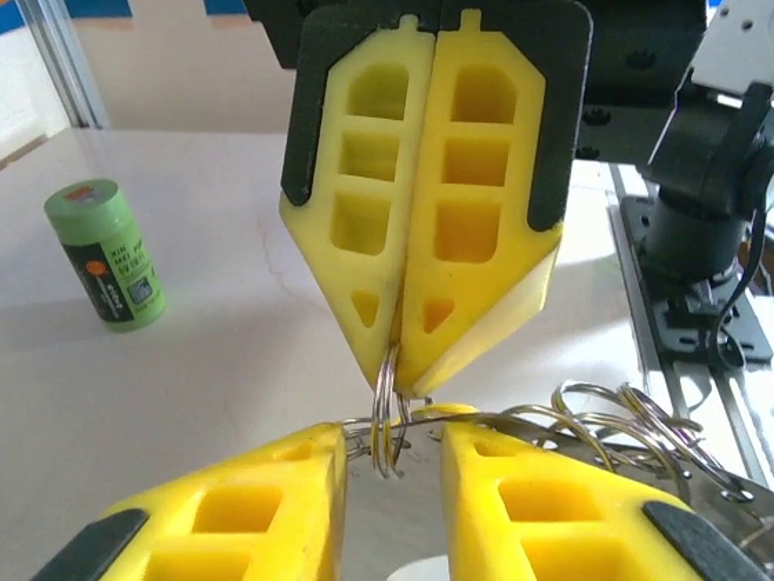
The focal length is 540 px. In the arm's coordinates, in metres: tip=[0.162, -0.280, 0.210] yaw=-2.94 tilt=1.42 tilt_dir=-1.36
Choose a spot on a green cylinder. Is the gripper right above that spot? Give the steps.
Green cylinder: pixel (90, 215)
Going straight down, the gripper lands: below the image
Error right in the image ~ -0.204 m
Error up in the image ~ 0.248 m
Image right, in the arm's axes = (cos(yaw), sin(yaw)) = (cos(-2.94), sin(-2.94)) = (-0.980, -0.200)
Image up, in the arm's axes = (-sin(yaw), cos(yaw)) = (0.200, -0.980)
Move = error right * image right + error up * image up = -0.204 * (-0.980, -0.200) + 0.248 * (0.200, -0.980) = (0.250, -0.202) m
New position = tip + move = (0.162, -0.280) + (0.250, -0.202) = (0.412, -0.482) m
Length of the move = sqrt(0.250**2 + (-0.202)**2) = 0.321 m
Lined up (within 0.02 m)? 0.321 >= 0.02, so no
